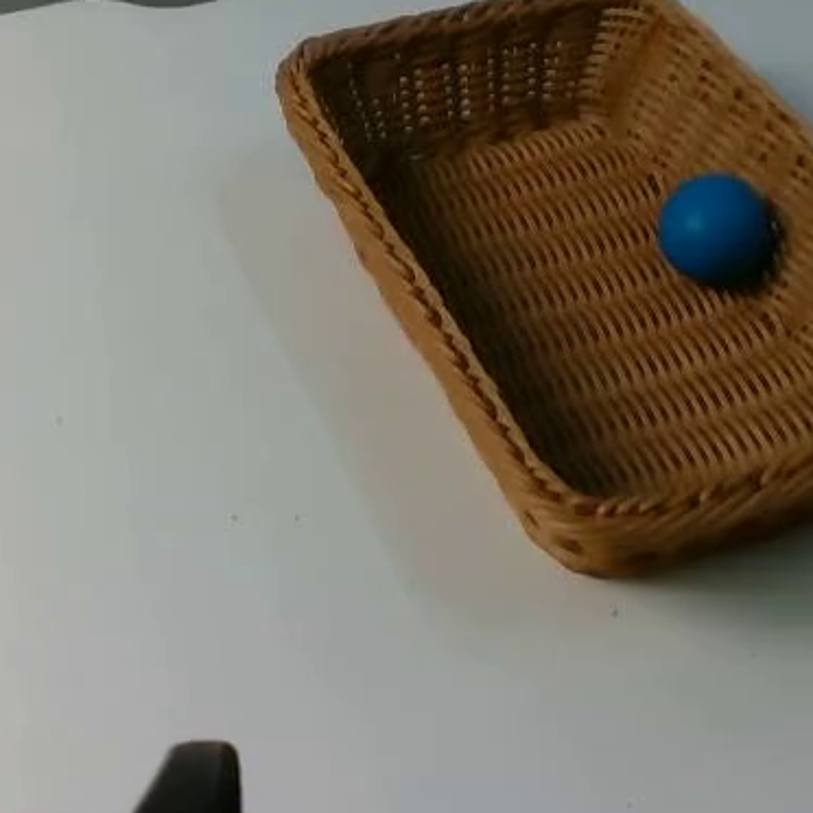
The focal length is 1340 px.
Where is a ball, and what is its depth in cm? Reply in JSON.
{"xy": [715, 228], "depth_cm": 56.4}
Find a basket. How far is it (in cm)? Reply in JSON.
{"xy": [398, 280], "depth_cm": 50.3}
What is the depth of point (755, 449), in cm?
51.8
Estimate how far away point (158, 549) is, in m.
0.489
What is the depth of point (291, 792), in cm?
42.4
